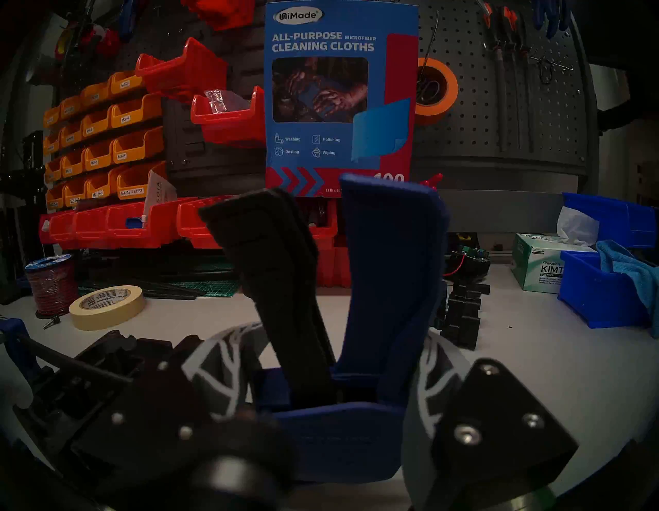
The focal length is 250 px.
estimated 3D distance, the spot at (x=225, y=283) to the spot at (x=245, y=157) = 0.262 m
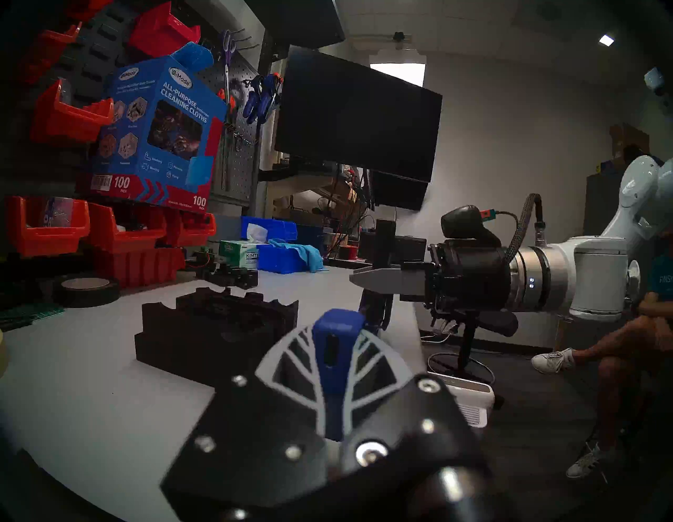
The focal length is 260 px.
estimated 3D distance, the spot at (x=229, y=54) to the spot at (x=428, y=342) = 2.593 m
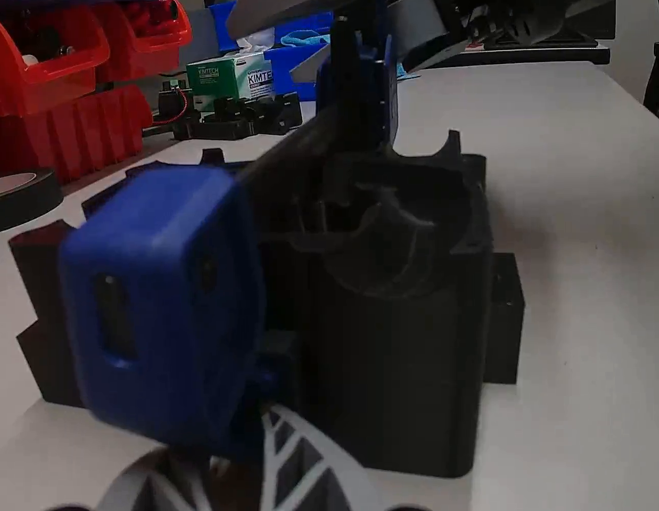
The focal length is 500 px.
estimated 3D distance, the spot at (x=612, y=463) to the spot at (x=592, y=160) = 0.273 m
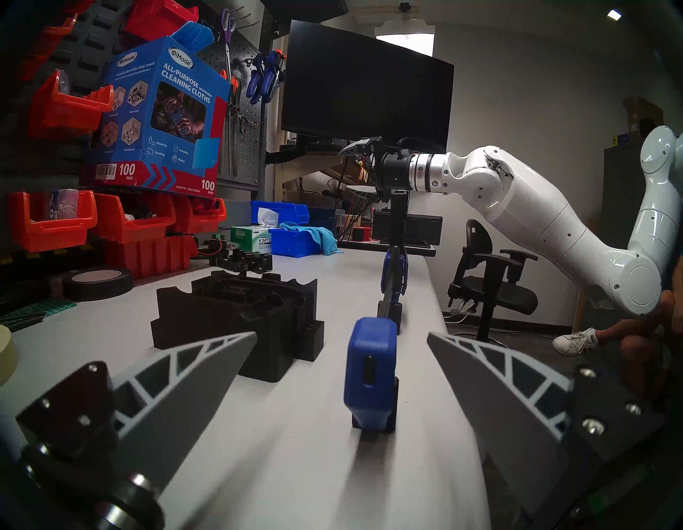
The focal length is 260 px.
estimated 3D distance, the spot at (x=572, y=137) to the spot at (x=537, y=286) = 1.488 m
